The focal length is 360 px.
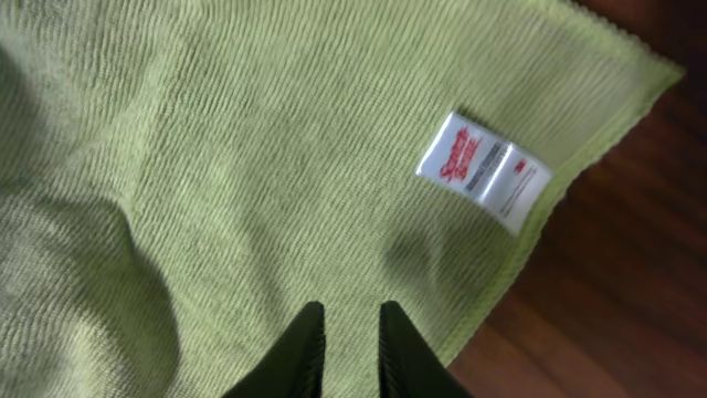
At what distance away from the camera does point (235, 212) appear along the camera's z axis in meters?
0.14

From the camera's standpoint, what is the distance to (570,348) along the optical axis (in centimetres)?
11.9

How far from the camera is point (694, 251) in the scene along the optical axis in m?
0.11

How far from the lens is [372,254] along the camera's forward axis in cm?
12.7

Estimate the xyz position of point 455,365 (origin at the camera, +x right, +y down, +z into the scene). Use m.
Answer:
(0.037, 0.059, 0.126)

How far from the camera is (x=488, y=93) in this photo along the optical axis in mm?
115

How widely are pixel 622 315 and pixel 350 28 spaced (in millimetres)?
129

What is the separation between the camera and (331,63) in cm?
12.3

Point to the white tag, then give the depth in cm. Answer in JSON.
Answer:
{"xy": [484, 171], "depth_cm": 11.7}

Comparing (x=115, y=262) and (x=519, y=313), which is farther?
(x=115, y=262)

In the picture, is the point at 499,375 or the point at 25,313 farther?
the point at 25,313

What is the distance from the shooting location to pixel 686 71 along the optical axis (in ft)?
0.34

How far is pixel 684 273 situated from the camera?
0.11 metres

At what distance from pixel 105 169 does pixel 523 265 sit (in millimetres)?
161

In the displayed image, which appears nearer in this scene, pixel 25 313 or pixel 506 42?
pixel 506 42

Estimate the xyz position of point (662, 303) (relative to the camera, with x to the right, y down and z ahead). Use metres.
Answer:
(0.098, 0.033, 0.112)

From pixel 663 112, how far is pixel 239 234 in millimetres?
144

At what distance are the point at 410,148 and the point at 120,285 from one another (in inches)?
5.10
